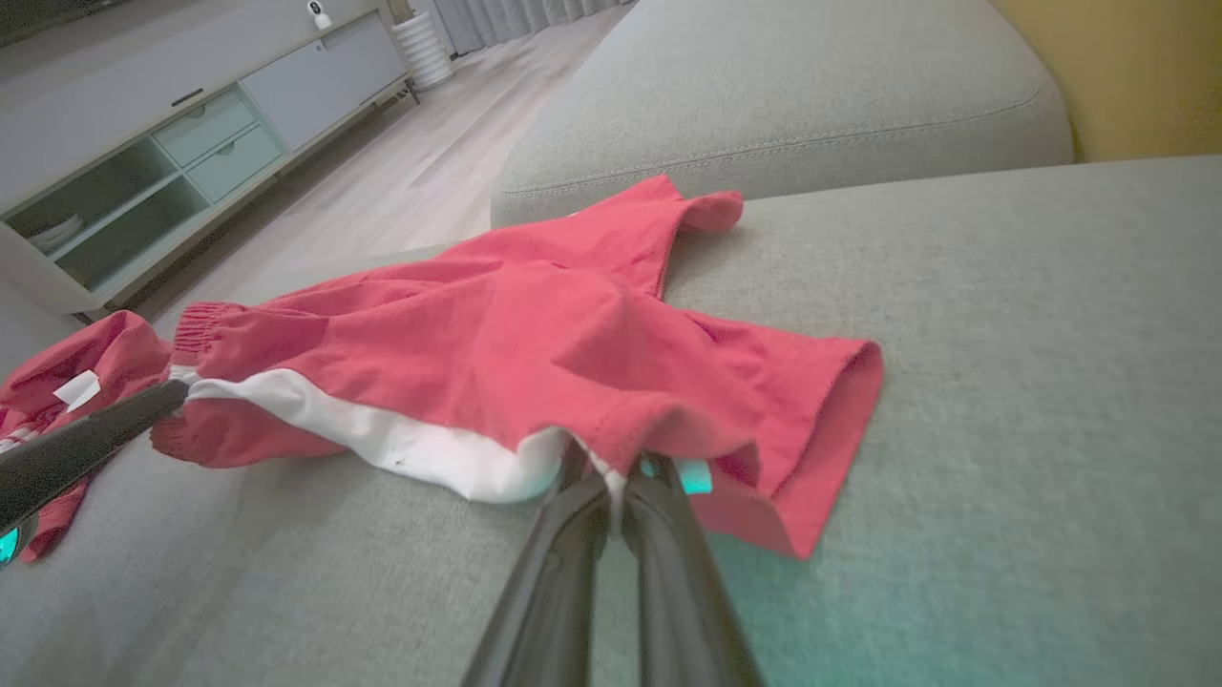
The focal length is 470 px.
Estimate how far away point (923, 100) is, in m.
0.36
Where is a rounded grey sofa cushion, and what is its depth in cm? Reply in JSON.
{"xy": [766, 98], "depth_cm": 42.1}
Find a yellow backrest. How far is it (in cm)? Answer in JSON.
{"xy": [1127, 117], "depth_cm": 31.8}
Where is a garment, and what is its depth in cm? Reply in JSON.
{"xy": [349, 354], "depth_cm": 21.5}
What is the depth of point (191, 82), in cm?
201.1
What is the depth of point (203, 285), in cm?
175.5
